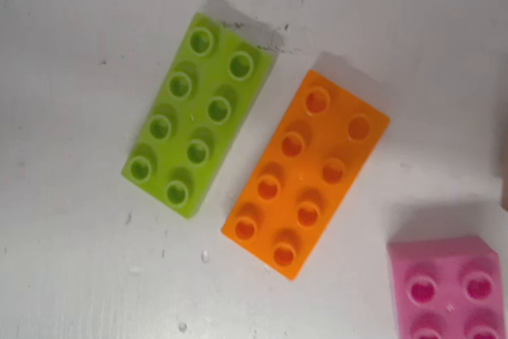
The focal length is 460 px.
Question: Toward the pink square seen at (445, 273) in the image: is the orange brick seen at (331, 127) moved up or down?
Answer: down

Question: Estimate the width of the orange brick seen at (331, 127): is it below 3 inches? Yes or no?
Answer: yes

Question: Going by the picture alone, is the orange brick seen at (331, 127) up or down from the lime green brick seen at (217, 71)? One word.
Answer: down

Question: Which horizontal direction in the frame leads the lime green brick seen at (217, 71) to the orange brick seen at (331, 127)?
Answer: right

